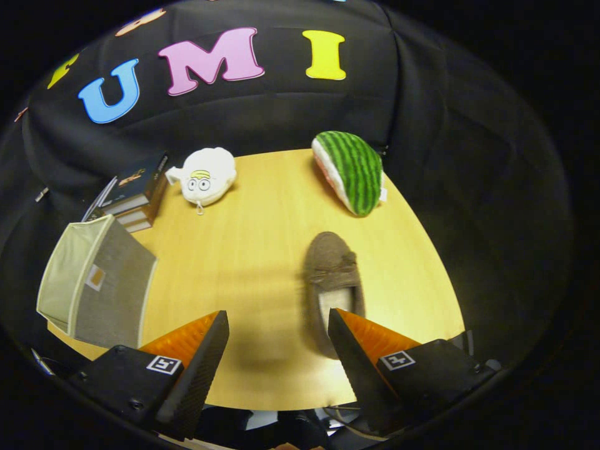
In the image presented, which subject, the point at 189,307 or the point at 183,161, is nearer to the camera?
the point at 189,307

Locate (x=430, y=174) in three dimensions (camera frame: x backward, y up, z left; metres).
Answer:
(-0.774, 0.265, -0.598)

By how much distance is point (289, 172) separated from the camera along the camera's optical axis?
0.62 m

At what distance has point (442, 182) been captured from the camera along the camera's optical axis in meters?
0.72

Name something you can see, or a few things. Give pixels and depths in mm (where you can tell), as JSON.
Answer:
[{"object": "brown shoe", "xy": [332, 275], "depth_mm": 293}, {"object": "watermelon plush", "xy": [352, 170], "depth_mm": 431}, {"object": "light wooden tabletop", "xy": [249, 250], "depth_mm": 419}, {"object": "white plush", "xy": [204, 176], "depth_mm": 469}, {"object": "box", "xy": [92, 287]}]

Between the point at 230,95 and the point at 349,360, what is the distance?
2.845 ft

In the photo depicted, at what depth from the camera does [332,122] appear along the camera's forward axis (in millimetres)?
795

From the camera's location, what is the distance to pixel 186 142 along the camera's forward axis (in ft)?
2.28

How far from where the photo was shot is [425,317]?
29.2 centimetres

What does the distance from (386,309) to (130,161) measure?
110.7cm

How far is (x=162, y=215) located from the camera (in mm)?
511

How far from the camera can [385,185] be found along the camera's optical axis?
0.56m

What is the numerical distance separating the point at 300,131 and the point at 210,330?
882 millimetres

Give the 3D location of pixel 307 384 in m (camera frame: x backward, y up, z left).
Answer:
(-0.224, -0.282, -0.021)

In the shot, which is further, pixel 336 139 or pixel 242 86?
pixel 242 86

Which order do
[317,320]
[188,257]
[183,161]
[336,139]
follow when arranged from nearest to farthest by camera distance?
[317,320]
[188,257]
[336,139]
[183,161]

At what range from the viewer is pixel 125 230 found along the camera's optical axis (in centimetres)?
29.8

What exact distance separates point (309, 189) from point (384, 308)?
39.1cm
